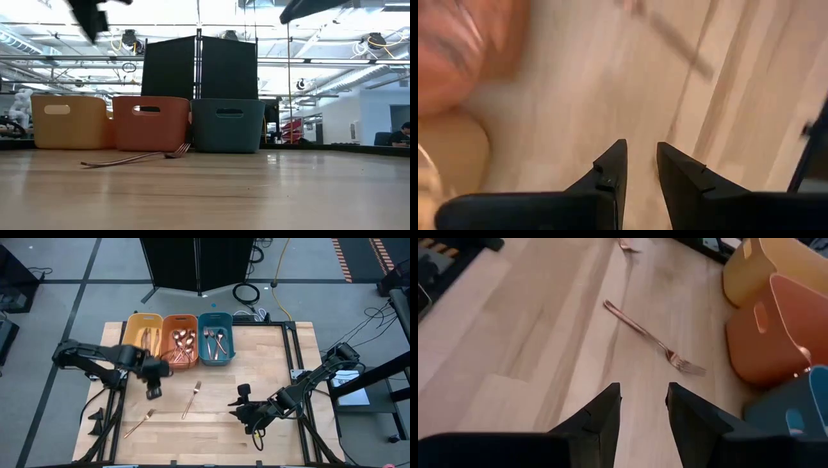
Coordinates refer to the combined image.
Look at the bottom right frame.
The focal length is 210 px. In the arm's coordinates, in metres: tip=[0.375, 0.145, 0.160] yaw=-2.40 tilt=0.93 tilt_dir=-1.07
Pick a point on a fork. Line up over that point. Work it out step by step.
Fork: pixel (655, 340)
Going straight down, the gripper lands at: (590, 437)
Offset right in the picture ≈ 0.095 m
Offset up in the picture ≈ 0.157 m
Picture right, in the arm's axes = (cos(yaw), sin(yaw)) = (cos(-2.40), sin(-2.40)) = (-0.737, -0.675)
Picture up, in the arm's axes = (-sin(yaw), cos(yaw)) = (0.675, -0.737)
Move = offset right × picture right + offset up × picture up = 0.095 × (-0.737, -0.675) + 0.157 × (0.675, -0.737) = (0.036, -0.180) m
Goal = tip + move = (0.375, 0.145) + (0.036, -0.180) = (0.411, -0.035) m
Length of the move = √(0.036² + (-0.180)²) = 0.184 m
Lined up before moving (within 0.02 m)? 0.184 ≥ 0.02, so no
